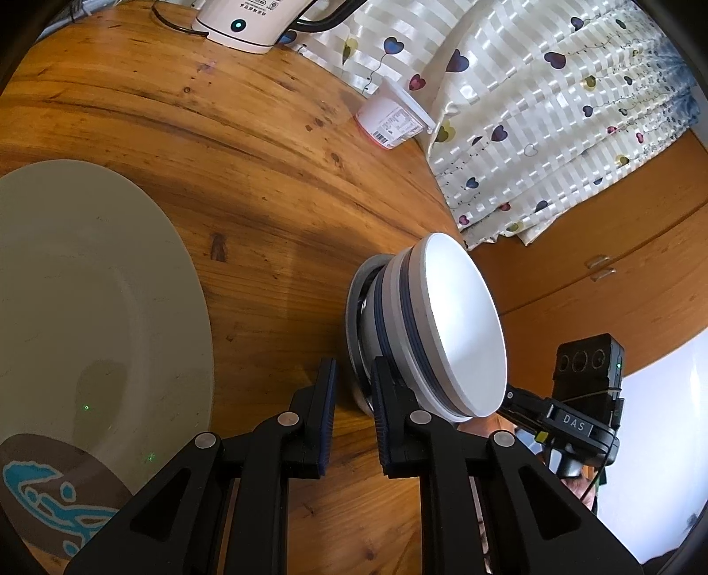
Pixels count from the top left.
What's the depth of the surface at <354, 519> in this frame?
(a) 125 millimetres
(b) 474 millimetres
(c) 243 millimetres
(a)
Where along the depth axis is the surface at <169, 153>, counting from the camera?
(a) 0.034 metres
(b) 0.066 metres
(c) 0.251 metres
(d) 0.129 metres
(d)
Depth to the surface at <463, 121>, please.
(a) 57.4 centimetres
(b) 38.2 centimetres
(a)
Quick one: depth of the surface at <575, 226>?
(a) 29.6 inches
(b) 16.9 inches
(a)
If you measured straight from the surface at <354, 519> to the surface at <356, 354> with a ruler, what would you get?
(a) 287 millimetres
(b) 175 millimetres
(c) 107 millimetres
(c)
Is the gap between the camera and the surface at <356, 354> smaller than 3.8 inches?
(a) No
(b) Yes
(a)
